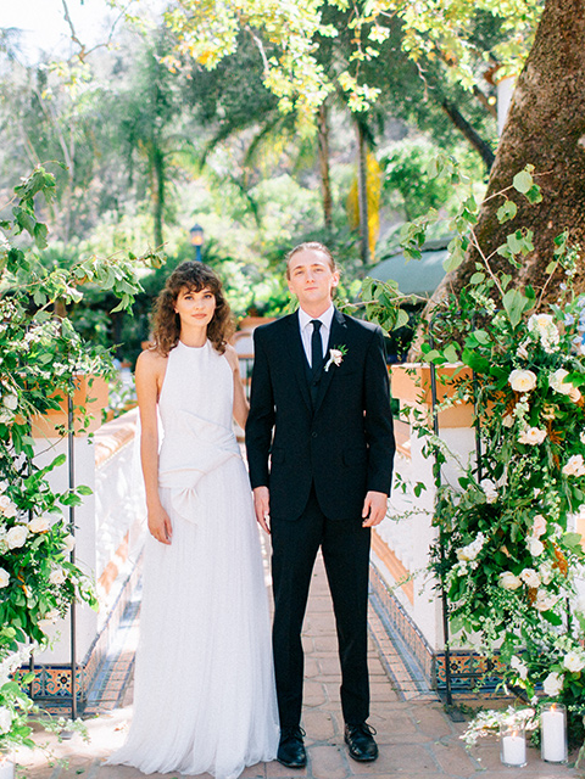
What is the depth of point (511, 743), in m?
3.21
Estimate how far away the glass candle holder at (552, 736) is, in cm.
322.3
